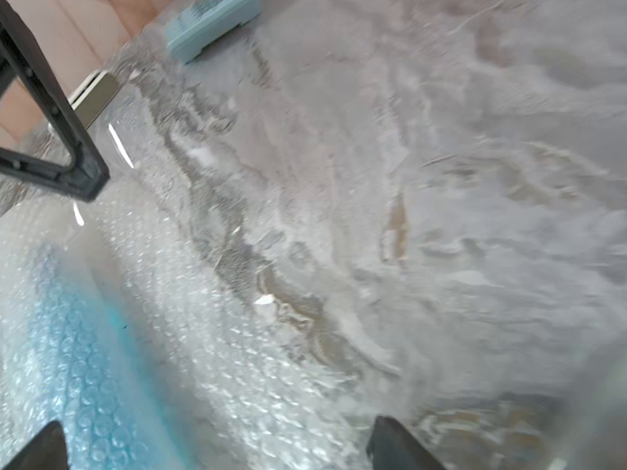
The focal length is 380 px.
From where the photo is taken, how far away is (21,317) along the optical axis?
227 millimetres

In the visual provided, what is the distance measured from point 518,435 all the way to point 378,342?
6.6 centimetres

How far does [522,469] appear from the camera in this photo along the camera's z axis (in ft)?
0.607

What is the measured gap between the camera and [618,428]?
0.612ft

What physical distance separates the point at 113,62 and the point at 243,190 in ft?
1.239

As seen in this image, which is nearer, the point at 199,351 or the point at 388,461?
the point at 388,461

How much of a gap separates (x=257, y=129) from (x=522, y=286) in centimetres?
22.4

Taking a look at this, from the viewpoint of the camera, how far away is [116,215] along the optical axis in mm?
336

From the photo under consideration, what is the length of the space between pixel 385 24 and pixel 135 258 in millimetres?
299

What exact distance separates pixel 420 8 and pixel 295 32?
11.9 cm

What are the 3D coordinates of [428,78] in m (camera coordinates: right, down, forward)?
(0.082, -0.112, 0.315)

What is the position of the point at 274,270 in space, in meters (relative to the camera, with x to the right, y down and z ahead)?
(-0.030, 0.022, 0.262)

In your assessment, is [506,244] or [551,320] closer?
[551,320]

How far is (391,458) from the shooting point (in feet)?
0.304

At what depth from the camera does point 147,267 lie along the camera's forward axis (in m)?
0.292

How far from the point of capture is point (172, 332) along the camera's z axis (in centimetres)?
25.6

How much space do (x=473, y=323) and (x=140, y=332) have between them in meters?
0.213

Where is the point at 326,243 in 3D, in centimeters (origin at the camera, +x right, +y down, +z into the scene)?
(0.6, 0.5, 26.4)

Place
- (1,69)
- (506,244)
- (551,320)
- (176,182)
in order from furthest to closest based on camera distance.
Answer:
(176,182)
(506,244)
(551,320)
(1,69)

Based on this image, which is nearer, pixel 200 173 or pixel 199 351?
pixel 199 351

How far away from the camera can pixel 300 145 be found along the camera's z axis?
1.040ft

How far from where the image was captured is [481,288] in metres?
0.227

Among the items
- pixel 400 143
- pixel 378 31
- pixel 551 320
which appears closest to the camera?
pixel 551 320
